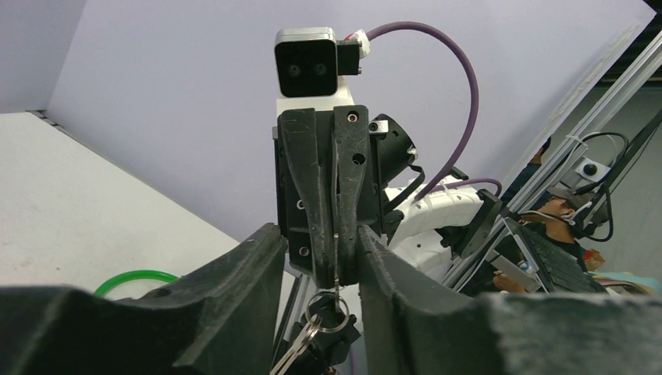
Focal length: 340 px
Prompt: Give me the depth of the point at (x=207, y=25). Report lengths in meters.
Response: Approximately 0.730 meters

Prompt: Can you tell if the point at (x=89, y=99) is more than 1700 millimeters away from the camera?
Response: No

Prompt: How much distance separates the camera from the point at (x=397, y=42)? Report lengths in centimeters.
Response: Approximately 75.0 centimeters

